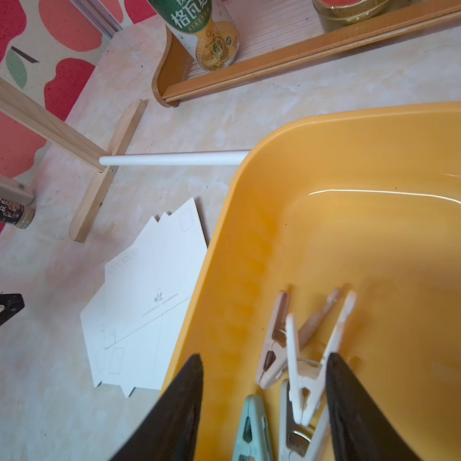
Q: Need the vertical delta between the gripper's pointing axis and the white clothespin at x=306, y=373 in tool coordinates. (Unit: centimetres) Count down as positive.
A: +3.6
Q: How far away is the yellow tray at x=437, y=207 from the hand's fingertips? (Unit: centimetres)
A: 14.4
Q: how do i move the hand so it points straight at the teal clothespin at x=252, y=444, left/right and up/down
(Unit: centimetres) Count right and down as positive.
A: [-0.6, +9.4]
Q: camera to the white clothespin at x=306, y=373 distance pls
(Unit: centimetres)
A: 13.3
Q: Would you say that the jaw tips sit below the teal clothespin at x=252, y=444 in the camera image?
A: no
